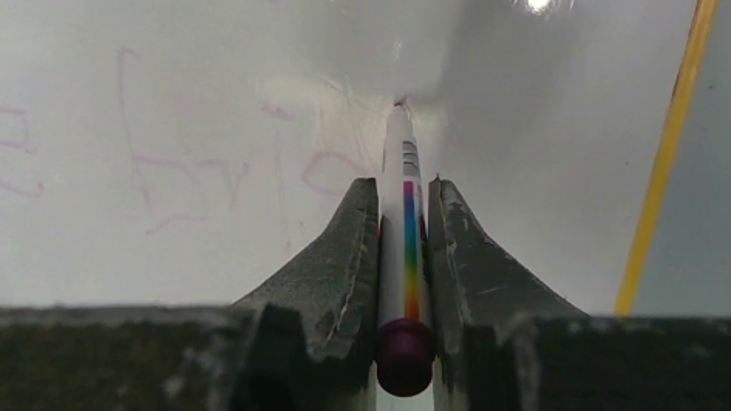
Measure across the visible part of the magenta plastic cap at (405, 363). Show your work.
Physical size ≈ 1.0 cm
Edges: (405, 319), (405, 396)
Size in pixels = 396 − 319 = 77 px
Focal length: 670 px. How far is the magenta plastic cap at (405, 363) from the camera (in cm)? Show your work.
Depth = focal length × physical size / size in pixels = 670 × 1.0 / 77 = 8.7 cm
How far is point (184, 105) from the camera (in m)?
0.233
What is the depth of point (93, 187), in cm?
24.6
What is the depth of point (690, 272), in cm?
31.9
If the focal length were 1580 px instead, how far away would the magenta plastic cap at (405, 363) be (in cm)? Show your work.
Depth = focal length × physical size / size in pixels = 1580 × 1.0 / 77 = 20.5 cm
